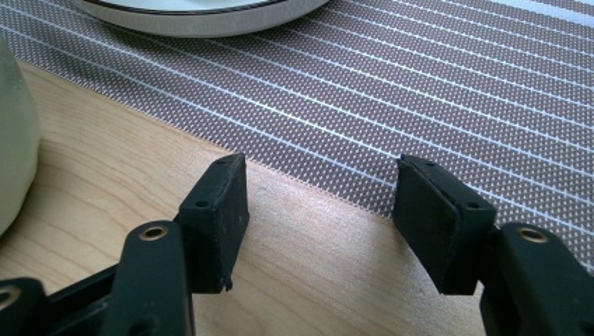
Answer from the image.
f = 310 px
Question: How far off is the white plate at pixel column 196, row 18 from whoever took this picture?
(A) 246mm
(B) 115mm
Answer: B

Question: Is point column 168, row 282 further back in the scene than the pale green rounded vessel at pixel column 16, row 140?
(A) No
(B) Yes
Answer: A

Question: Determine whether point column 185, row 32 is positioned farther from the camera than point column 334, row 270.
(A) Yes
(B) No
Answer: A

